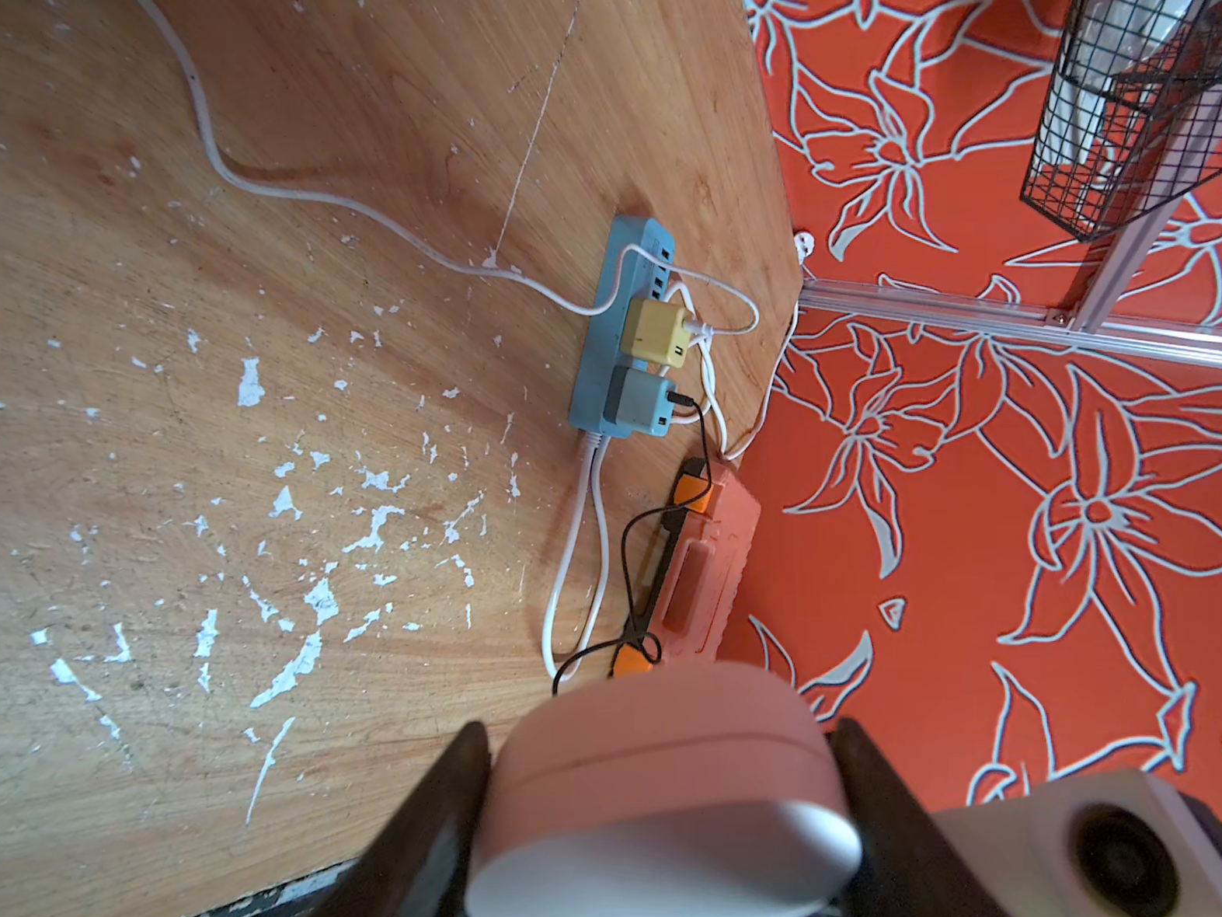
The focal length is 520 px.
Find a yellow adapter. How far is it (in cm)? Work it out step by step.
Pixel: (658, 330)
Endpoints: (624, 324), (691, 338)
Span in pixels = sqrt((691 - 624)^2 + (338 - 324)^2) = 68 px
Physical span: about 5.0 cm
Depth = focal length * physical span / span in pixels = 520 * 5.0 / 68 = 38.2 cm
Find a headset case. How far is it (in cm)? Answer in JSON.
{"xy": [661, 807], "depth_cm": 6.4}
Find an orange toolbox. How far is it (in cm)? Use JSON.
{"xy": [710, 550], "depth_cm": 60.5}
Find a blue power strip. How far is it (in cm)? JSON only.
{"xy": [613, 324], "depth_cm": 39.5}
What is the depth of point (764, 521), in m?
0.847
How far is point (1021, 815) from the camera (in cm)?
15.9
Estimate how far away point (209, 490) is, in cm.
21.7
